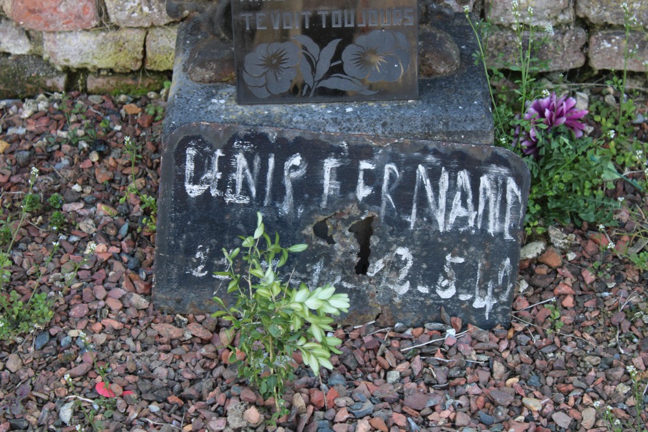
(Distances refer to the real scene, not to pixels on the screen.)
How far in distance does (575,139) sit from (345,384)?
149 centimetres

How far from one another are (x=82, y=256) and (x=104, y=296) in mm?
251

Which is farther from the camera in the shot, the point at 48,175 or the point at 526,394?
the point at 48,175

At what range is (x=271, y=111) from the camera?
3057 mm

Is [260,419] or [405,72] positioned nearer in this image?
[260,419]

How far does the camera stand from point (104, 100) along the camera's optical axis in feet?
12.6

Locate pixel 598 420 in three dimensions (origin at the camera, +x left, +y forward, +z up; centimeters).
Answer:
(-90, 261, -67)

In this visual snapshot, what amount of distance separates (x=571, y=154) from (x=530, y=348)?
2.81 feet

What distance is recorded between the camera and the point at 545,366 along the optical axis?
111 inches

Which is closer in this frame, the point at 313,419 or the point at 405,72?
the point at 313,419

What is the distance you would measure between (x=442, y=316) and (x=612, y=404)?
2.13 ft

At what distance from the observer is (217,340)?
9.39 ft

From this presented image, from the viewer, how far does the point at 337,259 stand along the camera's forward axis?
2.90m

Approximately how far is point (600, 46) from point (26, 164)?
2661 millimetres

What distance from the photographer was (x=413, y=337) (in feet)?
9.50

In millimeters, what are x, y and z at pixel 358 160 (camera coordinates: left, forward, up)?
(-124, 2838, 200)

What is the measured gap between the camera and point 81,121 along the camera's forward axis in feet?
12.2

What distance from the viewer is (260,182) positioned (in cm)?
287

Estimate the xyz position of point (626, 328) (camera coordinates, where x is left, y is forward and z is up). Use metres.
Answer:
(-1.12, 2.94, -0.42)

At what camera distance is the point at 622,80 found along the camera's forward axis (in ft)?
12.1

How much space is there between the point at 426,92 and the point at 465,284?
31.0 inches
